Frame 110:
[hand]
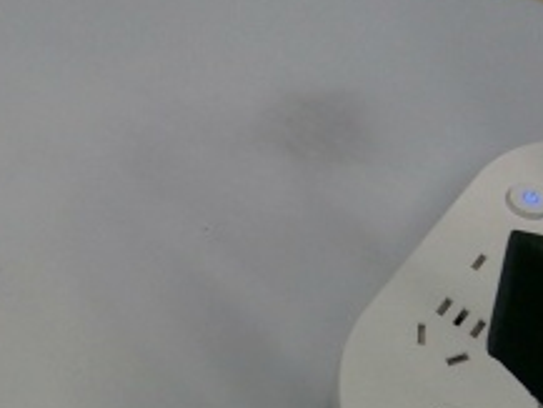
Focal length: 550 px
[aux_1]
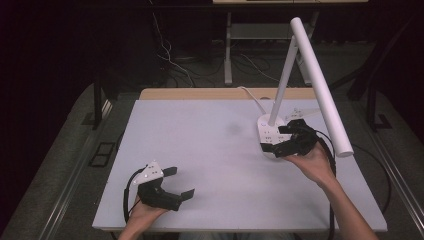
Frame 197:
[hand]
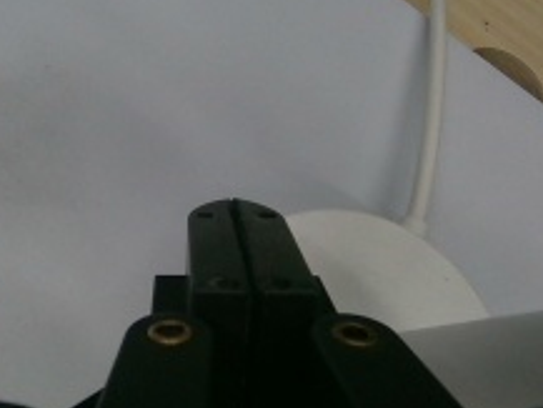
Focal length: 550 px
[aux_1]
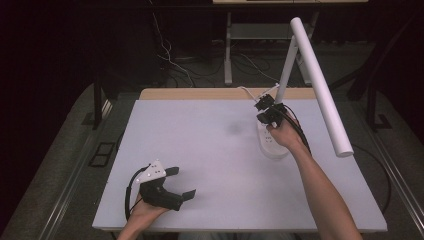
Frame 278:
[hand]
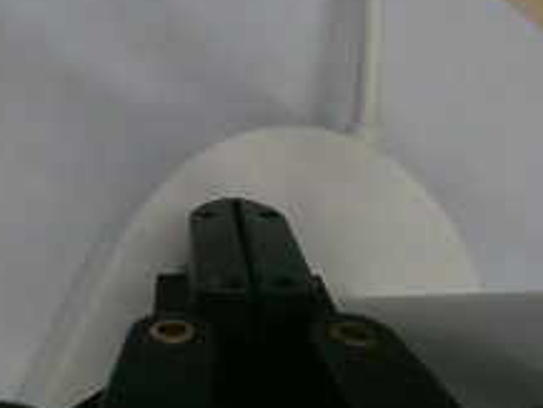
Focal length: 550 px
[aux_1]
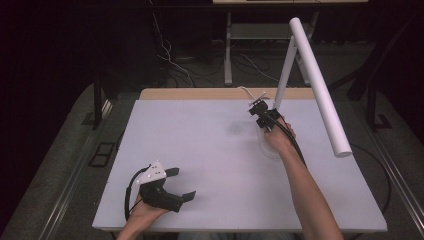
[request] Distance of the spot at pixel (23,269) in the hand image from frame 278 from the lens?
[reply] 119 millimetres.
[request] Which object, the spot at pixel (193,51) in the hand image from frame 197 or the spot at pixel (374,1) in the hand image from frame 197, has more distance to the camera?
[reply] The spot at pixel (374,1) in the hand image from frame 197.
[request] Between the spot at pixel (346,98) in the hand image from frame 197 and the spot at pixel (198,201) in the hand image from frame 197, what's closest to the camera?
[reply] The spot at pixel (198,201) in the hand image from frame 197.
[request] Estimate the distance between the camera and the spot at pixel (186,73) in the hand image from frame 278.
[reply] 148 millimetres.
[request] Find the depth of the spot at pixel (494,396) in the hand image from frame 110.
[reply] 193 millimetres.
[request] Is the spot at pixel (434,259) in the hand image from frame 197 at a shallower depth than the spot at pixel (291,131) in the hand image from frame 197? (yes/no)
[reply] Yes.
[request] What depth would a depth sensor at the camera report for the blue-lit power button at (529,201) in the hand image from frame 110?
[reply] 234 millimetres.
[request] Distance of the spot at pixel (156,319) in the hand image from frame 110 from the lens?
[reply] 239 millimetres.
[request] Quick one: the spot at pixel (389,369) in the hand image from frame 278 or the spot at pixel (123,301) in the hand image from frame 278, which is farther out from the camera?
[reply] The spot at pixel (123,301) in the hand image from frame 278.
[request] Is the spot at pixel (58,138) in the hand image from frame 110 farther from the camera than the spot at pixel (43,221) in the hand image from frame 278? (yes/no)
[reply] Yes.
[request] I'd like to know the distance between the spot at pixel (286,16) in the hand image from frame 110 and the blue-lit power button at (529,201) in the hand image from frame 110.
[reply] 190 millimetres.
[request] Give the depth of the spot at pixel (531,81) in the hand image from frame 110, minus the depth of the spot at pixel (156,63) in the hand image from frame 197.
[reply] 115 millimetres.
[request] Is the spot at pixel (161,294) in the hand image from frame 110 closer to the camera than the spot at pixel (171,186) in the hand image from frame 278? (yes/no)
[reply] No.
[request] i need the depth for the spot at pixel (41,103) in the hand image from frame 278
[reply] 127 millimetres.
